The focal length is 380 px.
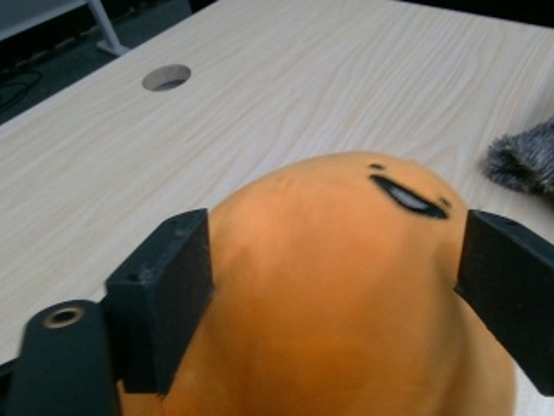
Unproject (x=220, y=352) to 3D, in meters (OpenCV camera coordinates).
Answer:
(-0.017, 0.044, 0.116)

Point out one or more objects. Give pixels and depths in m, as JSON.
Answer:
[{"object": "plush", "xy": [326, 293], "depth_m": 0.116}]

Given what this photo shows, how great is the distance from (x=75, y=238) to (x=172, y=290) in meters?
0.221

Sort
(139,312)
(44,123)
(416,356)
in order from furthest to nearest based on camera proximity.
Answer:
(44,123) → (416,356) → (139,312)

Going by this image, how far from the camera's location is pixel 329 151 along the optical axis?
0.281m

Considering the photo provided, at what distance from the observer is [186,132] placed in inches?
12.66

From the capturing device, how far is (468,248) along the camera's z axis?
0.320 ft

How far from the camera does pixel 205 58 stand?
401 millimetres

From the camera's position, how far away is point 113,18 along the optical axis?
2.130 m

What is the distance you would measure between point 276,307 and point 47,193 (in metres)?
0.253

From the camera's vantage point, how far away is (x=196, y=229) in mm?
91

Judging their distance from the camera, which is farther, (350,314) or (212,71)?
(212,71)

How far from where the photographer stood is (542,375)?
0.227 ft

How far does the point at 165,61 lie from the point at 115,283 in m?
0.391

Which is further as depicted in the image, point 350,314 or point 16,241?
point 16,241

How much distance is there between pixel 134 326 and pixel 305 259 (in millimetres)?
67

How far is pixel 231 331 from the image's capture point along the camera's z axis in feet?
0.386

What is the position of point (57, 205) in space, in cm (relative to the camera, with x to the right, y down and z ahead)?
(-16.0, -0.2, 28.7)
